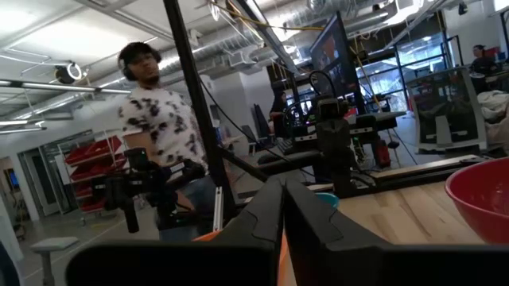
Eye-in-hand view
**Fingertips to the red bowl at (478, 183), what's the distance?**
396 millimetres

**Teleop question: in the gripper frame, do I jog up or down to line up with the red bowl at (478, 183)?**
down

